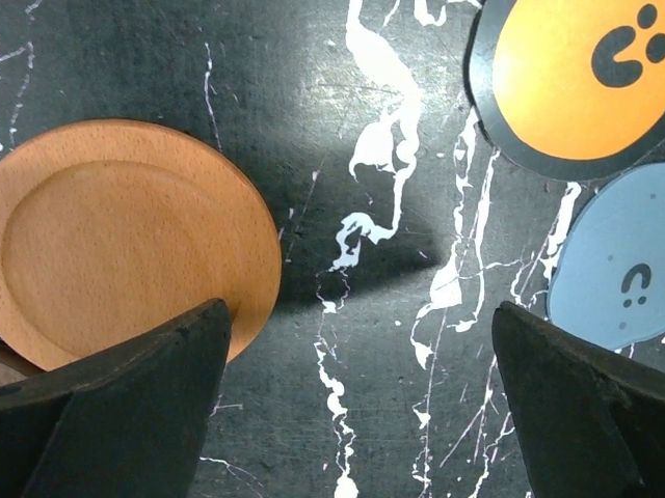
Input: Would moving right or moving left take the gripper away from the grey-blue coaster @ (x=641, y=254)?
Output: Left
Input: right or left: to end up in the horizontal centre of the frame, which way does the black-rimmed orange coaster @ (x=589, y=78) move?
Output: Left
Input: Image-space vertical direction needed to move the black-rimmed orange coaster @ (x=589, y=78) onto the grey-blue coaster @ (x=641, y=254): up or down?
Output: Down
